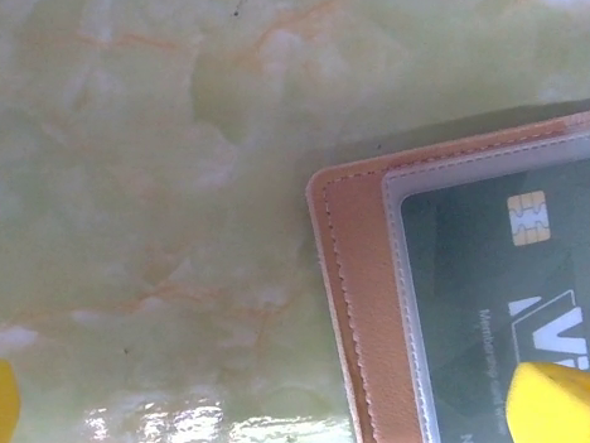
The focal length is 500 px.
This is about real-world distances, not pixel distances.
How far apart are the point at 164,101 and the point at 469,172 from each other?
0.223 ft

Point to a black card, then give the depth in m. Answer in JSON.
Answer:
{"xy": [509, 289], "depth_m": 0.112}

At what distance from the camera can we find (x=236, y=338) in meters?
0.115

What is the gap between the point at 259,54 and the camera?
10.9cm

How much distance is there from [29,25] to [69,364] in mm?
76

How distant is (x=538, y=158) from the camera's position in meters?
0.110

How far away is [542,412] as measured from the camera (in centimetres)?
8.9

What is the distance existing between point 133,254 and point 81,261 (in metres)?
0.012

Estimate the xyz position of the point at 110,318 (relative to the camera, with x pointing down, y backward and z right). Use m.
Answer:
(0.022, -0.111, -0.042)

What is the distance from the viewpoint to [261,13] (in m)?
0.108

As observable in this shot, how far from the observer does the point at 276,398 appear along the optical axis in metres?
0.118

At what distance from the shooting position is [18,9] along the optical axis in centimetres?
10.1

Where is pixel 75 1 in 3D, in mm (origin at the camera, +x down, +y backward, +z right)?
(-48, -103, -48)

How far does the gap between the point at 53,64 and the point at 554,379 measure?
115 millimetres

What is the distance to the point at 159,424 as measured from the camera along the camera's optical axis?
115 mm
